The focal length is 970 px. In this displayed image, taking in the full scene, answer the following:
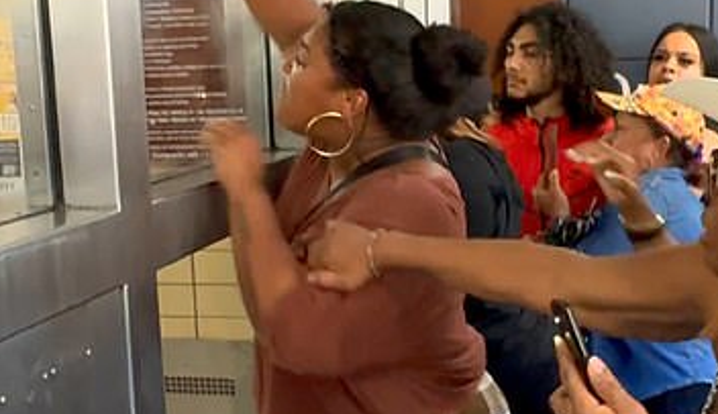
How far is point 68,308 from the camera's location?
1.30 m

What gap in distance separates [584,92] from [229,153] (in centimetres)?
170

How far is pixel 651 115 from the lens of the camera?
228 cm

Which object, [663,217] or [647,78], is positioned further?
[647,78]

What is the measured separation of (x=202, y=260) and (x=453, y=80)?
154 cm

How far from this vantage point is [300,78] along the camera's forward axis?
65.3 inches

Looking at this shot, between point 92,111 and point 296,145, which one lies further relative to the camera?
point 296,145

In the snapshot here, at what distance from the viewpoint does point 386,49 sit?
163 cm

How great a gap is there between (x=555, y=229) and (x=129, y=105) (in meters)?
1.42

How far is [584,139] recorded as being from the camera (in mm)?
3044

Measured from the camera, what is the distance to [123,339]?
1.46m

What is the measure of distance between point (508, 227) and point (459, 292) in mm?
538

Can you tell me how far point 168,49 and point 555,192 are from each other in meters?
1.17

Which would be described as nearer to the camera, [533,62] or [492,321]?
[492,321]

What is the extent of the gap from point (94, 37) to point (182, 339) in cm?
198

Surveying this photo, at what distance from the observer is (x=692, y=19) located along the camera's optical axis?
419cm

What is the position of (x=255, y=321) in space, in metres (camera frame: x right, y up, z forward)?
(-0.17, -0.19, 1.61)

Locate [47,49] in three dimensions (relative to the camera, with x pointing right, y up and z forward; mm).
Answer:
(-451, 228, 1408)

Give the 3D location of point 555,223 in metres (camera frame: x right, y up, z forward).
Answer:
(0.53, -0.04, 2.59)

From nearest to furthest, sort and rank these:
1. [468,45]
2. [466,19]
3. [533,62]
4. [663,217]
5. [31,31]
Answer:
[31,31], [468,45], [663,217], [533,62], [466,19]

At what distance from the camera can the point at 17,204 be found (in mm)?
1396

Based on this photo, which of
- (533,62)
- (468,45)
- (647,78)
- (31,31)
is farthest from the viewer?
(647,78)

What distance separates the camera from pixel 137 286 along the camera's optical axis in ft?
4.87
